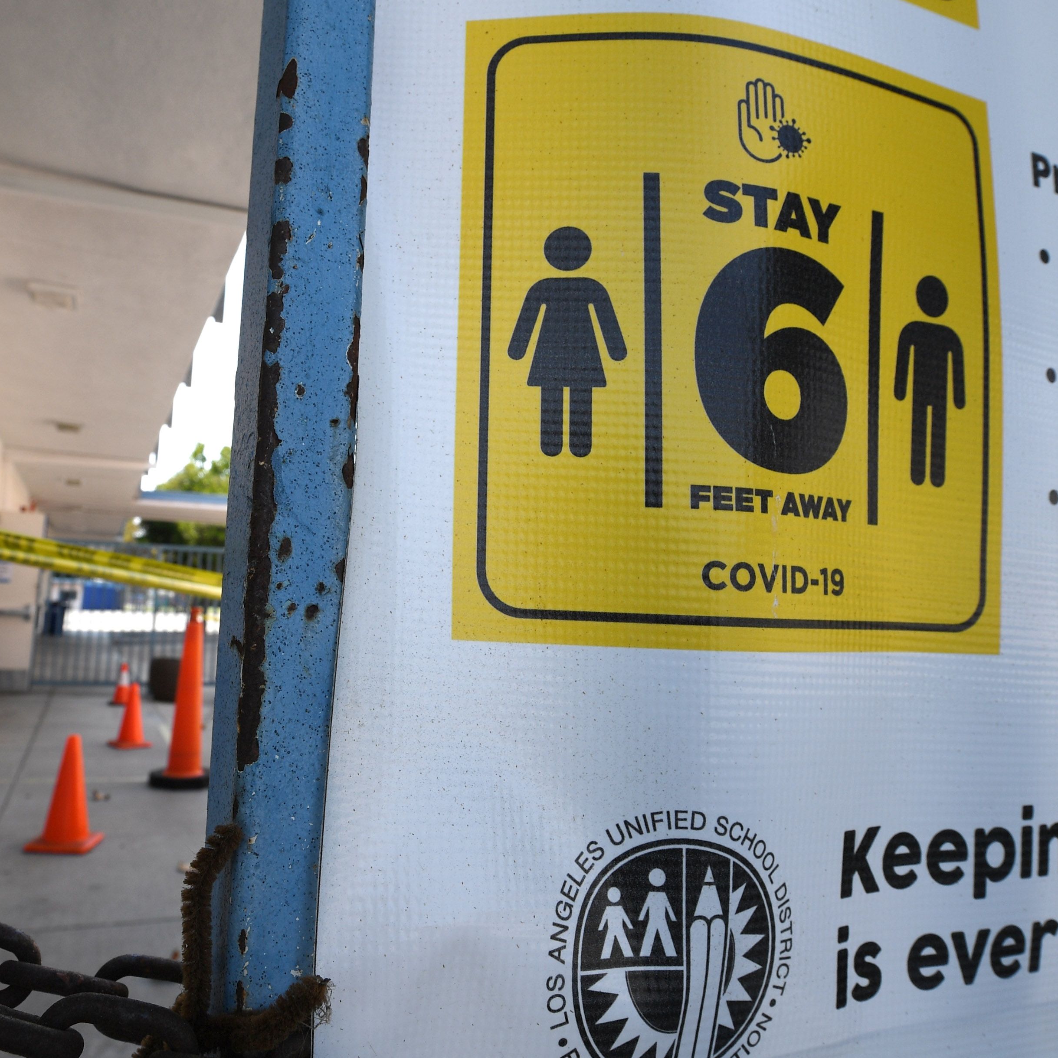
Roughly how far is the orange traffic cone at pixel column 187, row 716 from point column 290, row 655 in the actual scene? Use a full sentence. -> The distance from the orange traffic cone at pixel column 187, row 716 to point column 290, row 655 is 3671mm.
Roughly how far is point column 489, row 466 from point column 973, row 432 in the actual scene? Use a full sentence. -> The distance from point column 489, row 466 to point column 973, row 432 is 371mm.
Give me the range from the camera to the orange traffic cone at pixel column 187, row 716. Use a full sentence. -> In this image, the depth of the orange traffic cone at pixel column 187, row 716 is roughly 4070mm.
